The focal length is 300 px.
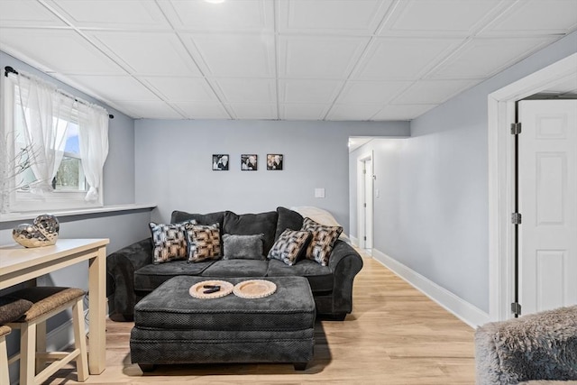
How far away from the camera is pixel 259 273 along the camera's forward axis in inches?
119

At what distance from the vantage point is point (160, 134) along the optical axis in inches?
165

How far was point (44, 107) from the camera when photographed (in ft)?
7.91

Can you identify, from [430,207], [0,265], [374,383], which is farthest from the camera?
[430,207]

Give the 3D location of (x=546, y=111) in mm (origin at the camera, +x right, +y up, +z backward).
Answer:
(2121, 666, -2484)

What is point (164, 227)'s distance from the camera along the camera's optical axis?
135 inches

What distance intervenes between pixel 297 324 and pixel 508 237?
1967 mm

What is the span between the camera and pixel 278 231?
374cm

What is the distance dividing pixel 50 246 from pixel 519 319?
2510 millimetres

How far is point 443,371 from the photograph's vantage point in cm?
216

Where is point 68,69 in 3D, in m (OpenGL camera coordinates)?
(-1.82, 1.01, -2.50)

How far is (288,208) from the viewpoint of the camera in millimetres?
4160

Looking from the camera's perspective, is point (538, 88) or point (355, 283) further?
point (355, 283)

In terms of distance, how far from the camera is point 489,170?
2.70m

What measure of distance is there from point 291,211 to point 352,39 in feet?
7.51

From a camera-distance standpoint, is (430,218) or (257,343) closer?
(257,343)

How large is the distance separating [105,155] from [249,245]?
1.85 metres

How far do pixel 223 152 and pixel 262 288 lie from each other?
2.31m

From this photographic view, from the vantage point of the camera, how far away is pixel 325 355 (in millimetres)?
2357

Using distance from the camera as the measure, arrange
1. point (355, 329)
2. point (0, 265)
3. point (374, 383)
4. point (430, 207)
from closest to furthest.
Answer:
1. point (0, 265)
2. point (374, 383)
3. point (355, 329)
4. point (430, 207)

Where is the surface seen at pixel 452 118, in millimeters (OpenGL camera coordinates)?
(1781, 805, -3293)

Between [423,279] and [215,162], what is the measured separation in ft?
10.3

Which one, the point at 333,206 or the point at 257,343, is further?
the point at 333,206
